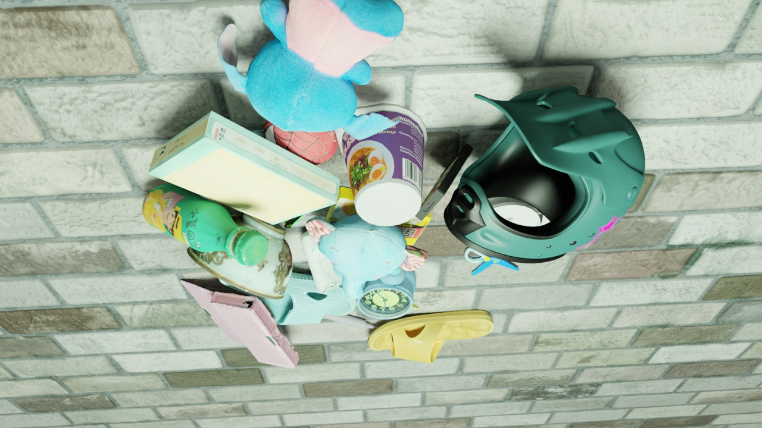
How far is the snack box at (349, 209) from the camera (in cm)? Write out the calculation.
Edge pixels: (329, 207), (419, 237)
Actual span across the line of sight ≈ 14.9 cm
Span in pixels = √((419 - 329)² + (237 - 207)²) = 95 px
Focal length ≈ 550 px
Distance = focal length × actual span / span in pixels = 550 × 14.9 / 95 = 86.3 cm
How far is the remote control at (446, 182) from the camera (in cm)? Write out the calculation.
Edge pixels: (469, 145), (419, 220)
Actual span across the line of sight ≈ 12.1 cm
Span in pixels = √((469 - 419)² + (220 - 145)²) = 90 px
Distance = focal length × actual span / span in pixels = 550 × 12.1 / 90 = 73.9 cm
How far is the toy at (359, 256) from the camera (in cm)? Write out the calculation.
Edge pixels: (312, 219), (360, 297)
Actual span across the line of sight ≈ 14.1 cm
Span in pixels = √((360 - 312)² + (297 - 219)²) = 92 px
Distance = focal length × actual span / span in pixels = 550 × 14.1 / 92 = 84.3 cm
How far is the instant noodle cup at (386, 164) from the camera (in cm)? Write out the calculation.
Edge pixels: (382, 104), (382, 226)
Actual span across the line of sight ≈ 15.9 cm
Span in pixels = 226 - 104 = 122 px
Distance = focal length × actual span / span in pixels = 550 × 15.9 / 122 = 71.7 cm
